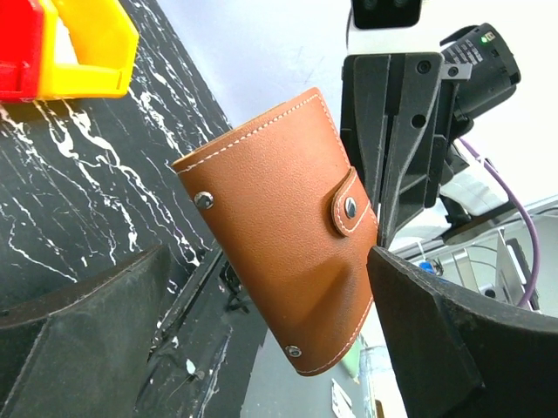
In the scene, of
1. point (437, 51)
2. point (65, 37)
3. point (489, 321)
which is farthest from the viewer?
point (65, 37)

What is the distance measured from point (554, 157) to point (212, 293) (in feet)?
2.340

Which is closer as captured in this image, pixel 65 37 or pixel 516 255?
pixel 65 37

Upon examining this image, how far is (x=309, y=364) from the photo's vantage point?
140mm

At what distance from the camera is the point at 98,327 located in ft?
0.287

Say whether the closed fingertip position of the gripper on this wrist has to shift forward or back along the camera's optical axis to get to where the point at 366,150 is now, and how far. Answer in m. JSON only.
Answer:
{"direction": "forward", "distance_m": 0.051}

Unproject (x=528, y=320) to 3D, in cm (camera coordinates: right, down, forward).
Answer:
(5.3, 2.2, 6.9)

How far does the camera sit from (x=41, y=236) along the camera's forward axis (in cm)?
25.1

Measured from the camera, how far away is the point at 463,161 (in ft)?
1.179

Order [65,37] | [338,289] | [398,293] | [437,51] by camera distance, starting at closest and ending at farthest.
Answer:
[398,293] → [338,289] → [437,51] → [65,37]

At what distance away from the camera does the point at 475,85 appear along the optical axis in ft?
0.866

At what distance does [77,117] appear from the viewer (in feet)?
1.094

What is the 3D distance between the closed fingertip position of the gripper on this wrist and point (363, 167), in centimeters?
10.1

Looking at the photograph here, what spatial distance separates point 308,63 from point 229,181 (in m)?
0.628

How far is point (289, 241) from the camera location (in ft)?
0.421

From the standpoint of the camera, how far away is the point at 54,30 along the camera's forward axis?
25.0cm

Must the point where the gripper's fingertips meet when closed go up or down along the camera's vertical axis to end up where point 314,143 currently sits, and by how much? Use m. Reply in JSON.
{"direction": "up", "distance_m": 0.045}

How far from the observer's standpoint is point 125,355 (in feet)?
0.340

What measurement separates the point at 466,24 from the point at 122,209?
640 mm

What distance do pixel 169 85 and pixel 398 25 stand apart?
415mm

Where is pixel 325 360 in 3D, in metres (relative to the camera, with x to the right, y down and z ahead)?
(0.022, 0.062, 0.142)

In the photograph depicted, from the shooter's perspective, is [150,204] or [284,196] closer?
[284,196]

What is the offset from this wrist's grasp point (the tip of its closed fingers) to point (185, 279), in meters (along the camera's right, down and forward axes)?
(-0.095, 0.057, 0.230)

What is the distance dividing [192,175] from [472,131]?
71.7 cm

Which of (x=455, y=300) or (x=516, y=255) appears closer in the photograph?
(x=455, y=300)

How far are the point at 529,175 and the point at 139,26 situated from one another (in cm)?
78.4

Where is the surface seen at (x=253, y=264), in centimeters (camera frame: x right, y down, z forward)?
(-0.7, 1.9, 12.4)
